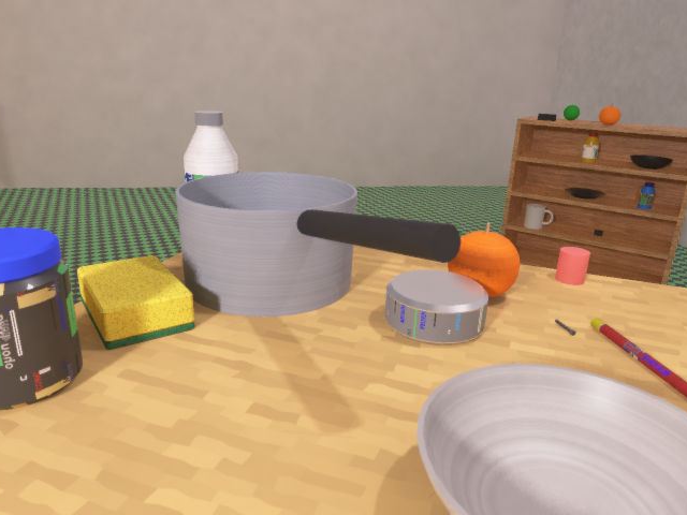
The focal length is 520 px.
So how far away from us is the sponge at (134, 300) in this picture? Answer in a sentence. In camera coordinates, the sponge at (134, 300) has a depth of 39.8 centimeters.
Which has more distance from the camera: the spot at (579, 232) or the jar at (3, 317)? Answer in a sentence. Between the spot at (579, 232) and the jar at (3, 317), the one that lies farther from the camera is the spot at (579, 232).
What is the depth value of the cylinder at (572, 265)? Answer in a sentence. The estimated depth of the cylinder at (572, 265) from the camera is 54.1 centimeters.
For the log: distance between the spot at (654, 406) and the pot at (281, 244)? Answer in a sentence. The distance separating the spot at (654, 406) and the pot at (281, 244) is roughly 28.0 centimeters.
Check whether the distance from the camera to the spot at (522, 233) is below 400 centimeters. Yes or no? Yes
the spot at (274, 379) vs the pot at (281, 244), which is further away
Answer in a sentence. Ranking the spot at (274, 379) and the pot at (281, 244) by depth, the farther comes out as the pot at (281, 244).
